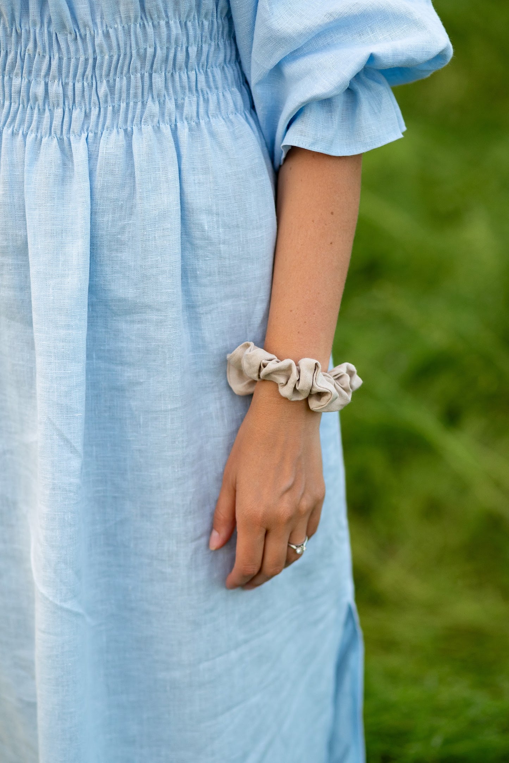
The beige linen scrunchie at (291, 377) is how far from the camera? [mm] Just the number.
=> 838
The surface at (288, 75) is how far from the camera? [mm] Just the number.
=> 840
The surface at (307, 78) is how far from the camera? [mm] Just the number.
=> 823
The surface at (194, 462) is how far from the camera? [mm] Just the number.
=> 899
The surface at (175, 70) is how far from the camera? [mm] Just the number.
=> 851
